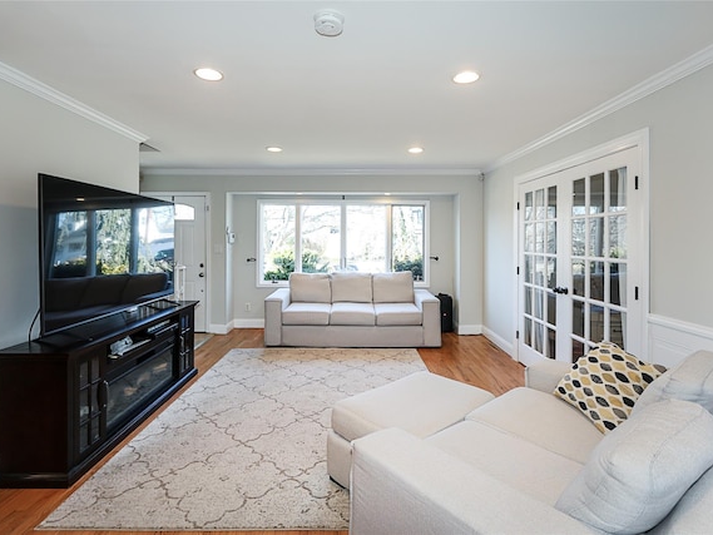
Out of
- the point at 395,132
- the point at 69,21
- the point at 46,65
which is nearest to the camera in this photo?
the point at 69,21

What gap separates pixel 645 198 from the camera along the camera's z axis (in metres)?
2.31

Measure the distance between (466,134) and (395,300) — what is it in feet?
8.17

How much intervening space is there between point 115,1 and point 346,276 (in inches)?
159

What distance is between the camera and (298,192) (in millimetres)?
5293

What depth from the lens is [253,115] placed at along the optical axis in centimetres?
302

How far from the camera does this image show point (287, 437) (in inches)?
97.8

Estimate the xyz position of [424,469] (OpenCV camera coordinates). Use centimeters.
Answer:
(20, 59, 110)

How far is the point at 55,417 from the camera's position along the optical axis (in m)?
2.03

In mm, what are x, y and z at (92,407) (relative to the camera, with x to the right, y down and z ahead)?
(-1551, 825, 2237)

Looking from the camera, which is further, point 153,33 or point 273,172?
point 273,172

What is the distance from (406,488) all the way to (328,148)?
3550 mm

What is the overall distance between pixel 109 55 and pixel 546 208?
11.5ft

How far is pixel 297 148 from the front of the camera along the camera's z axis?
13.3ft

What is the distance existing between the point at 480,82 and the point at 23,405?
3.18 m

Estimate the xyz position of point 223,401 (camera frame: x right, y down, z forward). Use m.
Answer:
(-1.08, 1.09, 3.08)

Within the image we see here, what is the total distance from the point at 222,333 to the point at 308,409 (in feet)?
9.27

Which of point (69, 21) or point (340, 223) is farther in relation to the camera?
point (340, 223)

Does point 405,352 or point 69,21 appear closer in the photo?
point 69,21

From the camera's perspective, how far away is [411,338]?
4.63 m

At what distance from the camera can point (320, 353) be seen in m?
4.39

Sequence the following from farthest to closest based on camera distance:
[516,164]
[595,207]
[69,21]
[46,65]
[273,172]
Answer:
[273,172], [516,164], [595,207], [46,65], [69,21]

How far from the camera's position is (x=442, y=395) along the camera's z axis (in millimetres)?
2046
